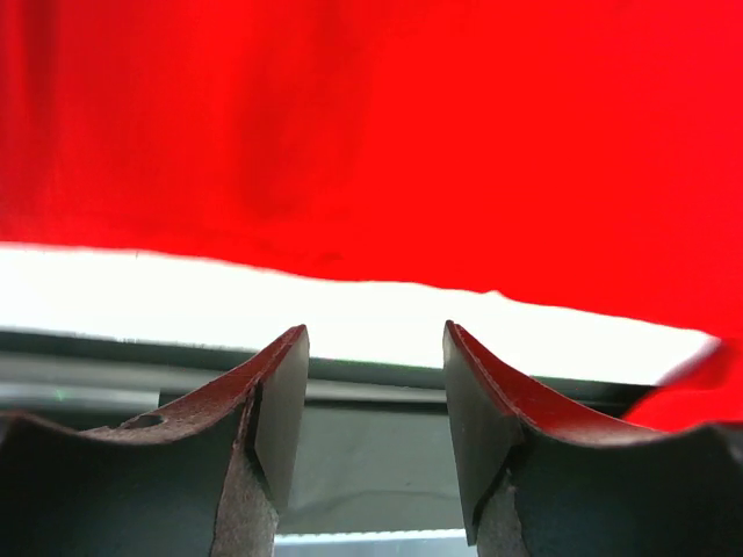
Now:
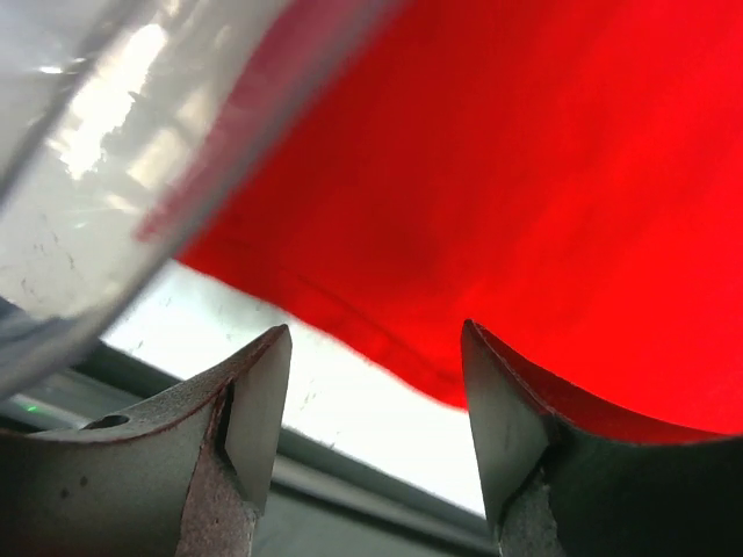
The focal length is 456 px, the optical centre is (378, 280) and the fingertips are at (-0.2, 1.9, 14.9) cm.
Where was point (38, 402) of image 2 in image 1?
[59, 388]
